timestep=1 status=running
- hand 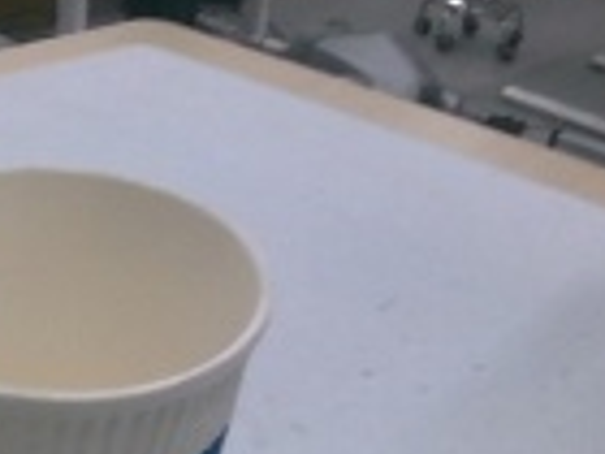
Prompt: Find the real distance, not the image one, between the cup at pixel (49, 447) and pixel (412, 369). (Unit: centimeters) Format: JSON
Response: {"result_cm": 20}

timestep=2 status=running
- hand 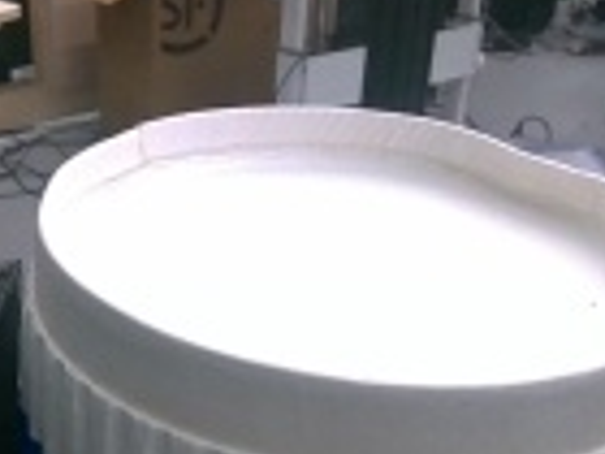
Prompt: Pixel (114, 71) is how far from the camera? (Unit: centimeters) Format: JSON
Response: {"result_cm": 277}

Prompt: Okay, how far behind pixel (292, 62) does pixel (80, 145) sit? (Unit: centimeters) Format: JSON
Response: {"result_cm": 44}

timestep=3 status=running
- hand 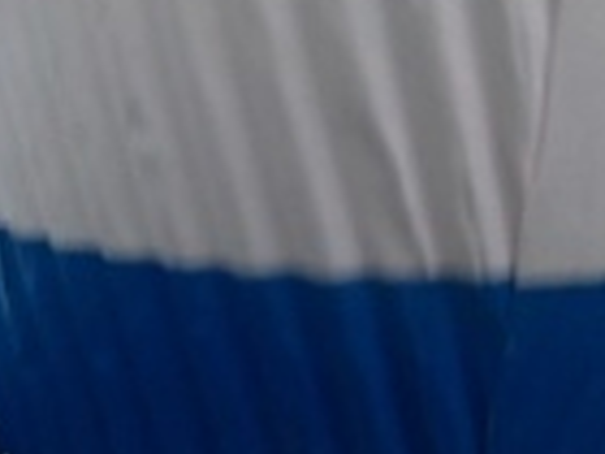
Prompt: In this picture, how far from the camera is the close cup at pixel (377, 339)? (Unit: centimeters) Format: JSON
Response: {"result_cm": 6}

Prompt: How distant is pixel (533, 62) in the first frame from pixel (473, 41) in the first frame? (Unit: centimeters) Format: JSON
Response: {"result_cm": 24}

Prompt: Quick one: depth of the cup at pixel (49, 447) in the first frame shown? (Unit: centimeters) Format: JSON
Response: {"result_cm": 14}

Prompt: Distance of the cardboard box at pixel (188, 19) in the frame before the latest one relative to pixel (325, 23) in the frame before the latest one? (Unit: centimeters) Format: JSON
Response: {"result_cm": 42}

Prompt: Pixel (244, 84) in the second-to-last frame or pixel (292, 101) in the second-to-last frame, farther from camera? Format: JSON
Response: {"result": "pixel (244, 84) in the second-to-last frame"}

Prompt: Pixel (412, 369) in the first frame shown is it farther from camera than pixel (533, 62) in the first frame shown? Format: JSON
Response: {"result": false}

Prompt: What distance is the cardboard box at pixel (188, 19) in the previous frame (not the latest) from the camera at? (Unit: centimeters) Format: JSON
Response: {"result_cm": 266}

